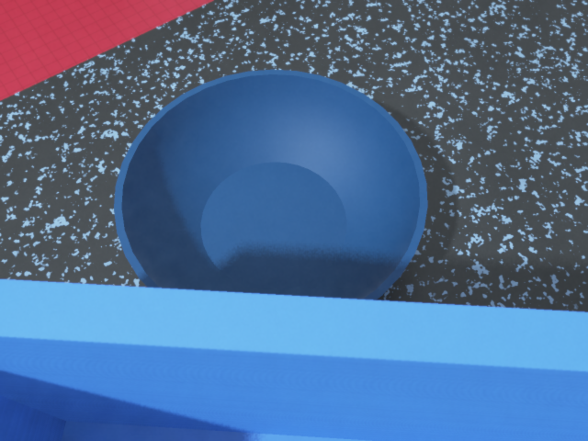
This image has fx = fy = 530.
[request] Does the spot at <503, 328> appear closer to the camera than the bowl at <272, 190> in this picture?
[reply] Yes
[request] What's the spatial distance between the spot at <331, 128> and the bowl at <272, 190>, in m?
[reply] 0.040 m
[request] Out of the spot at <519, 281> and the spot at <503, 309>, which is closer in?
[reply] The spot at <503, 309>
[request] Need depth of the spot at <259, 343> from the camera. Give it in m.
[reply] 0.094 m
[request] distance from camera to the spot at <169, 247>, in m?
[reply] 0.220 m
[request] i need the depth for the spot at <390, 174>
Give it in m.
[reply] 0.228 m
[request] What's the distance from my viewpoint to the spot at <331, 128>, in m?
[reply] 0.246 m
